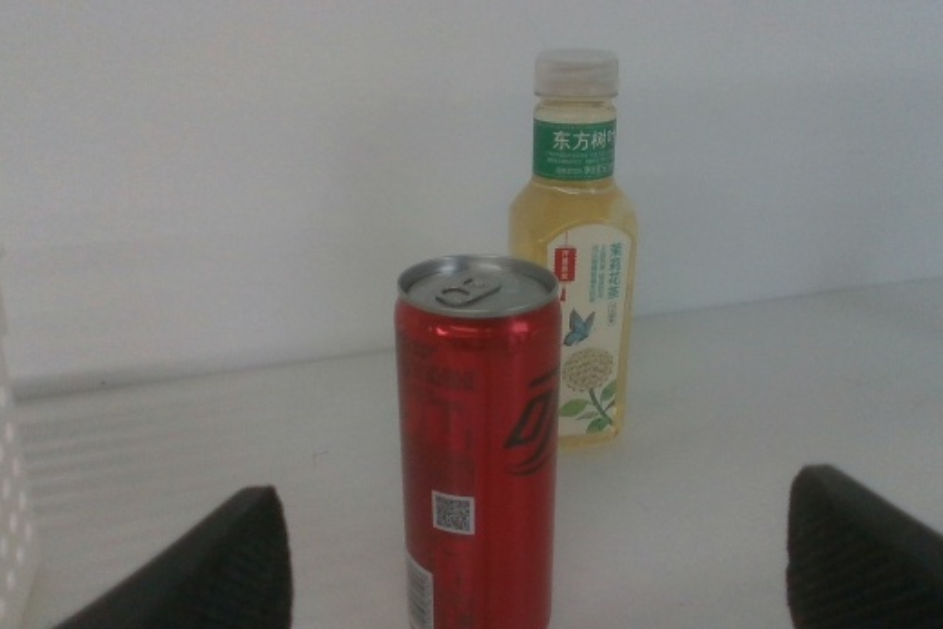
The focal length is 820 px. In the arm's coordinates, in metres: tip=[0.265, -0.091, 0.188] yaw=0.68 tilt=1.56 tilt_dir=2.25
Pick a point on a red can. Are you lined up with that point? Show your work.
Red can: pixel (477, 310)
Where the gripper would land, going straight down: below the picture
Offset right in the picture ≈ -0.014 m
Offset up in the picture ≈ 0.136 m
Picture right, in the arm's axes = (cos(yaw), sin(yaw)) = (cos(0.68), sin(0.68)) = (0.778, 0.629)
Picture up, in the arm's axes = (-sin(yaw), cos(yaw)) = (-0.629, 0.778)
Move = offset right × picture right + offset up × picture up = -0.014 × (0.778, 0.629) + 0.136 × (-0.629, 0.778) = (-0.096, 0.097) m
New position = tip + move = (0.265, -0.091) + (-0.096, 0.097) = (0.169, 0.006) m
Length of the move = √((-0.096)² + 0.097²) = 0.136 m
Lined up (within 0.02 m)? 0.136 ≥ 0.02, so no
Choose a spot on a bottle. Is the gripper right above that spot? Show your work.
Bottle: pixel (572, 211)
Where the gripper would land, going straight down: below the picture
Offset right in the picture ≈ 0.025 m
Offset up in the picture ≈ 0.288 m
Picture right, in the arm's axes = (cos(yaw), sin(yaw)) = (cos(0.68), sin(0.68)) = (0.778, 0.629)
Picture up, in the arm's axes = (-sin(yaw), cos(yaw)) = (-0.629, 0.778)
Move = offset right × picture right + offset up × picture up = 0.025 × (0.778, 0.629) + 0.288 × (-0.629, 0.778) = (-0.162, 0.240) m
New position = tip + move = (0.265, -0.091) + (-0.162, 0.240) = (0.103, 0.149) m
Length of the move = √((-0.162)² + 0.240²) = 0.290 m
Lined up (within 0.02 m)? 0.290 ≥ 0.02, so no
